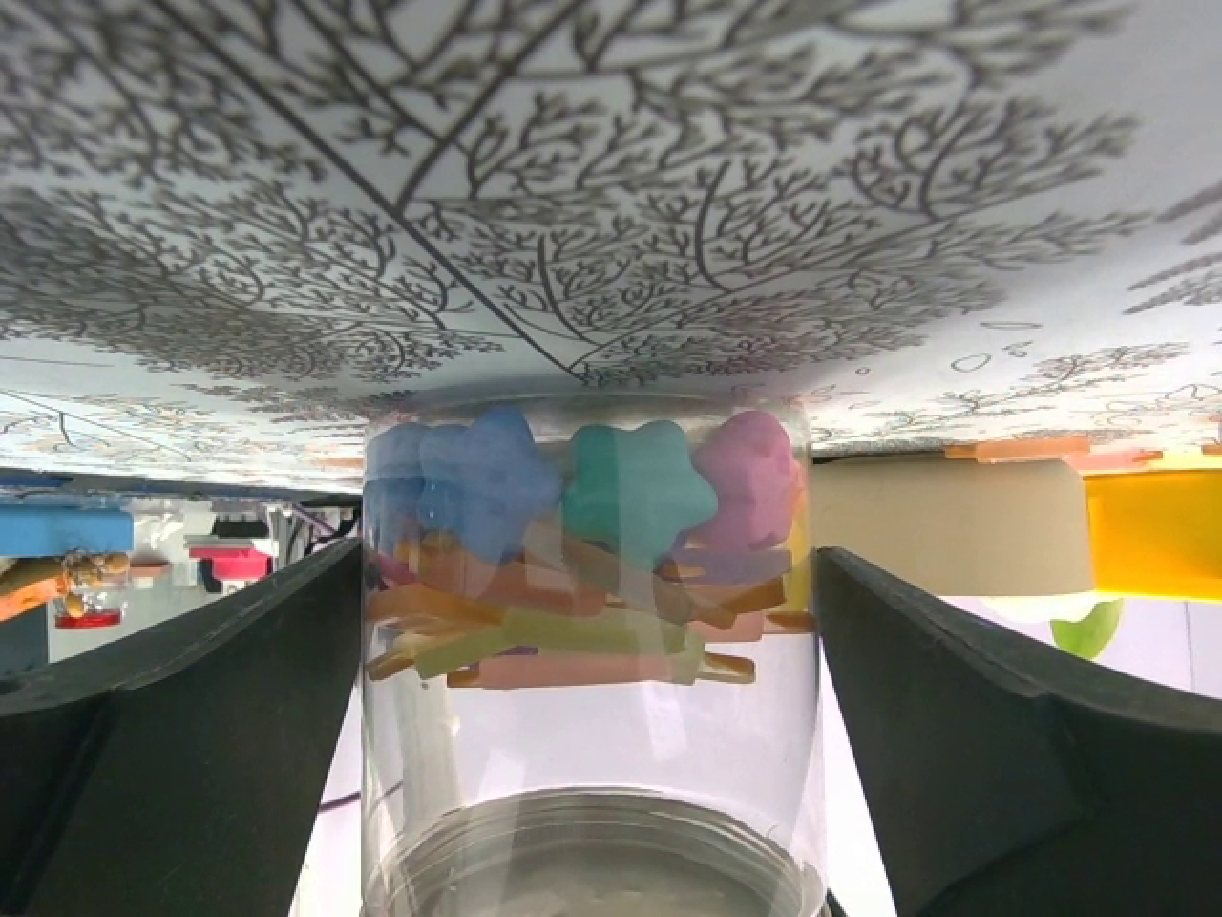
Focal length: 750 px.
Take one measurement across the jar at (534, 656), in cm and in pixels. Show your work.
Real size: about 7.6 cm
Endpoints: (365, 656), (816, 656)
Size in the image = 816 - 365 = 451 px
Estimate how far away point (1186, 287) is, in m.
0.07
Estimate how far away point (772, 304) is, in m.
0.07
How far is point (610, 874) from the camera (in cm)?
10.7
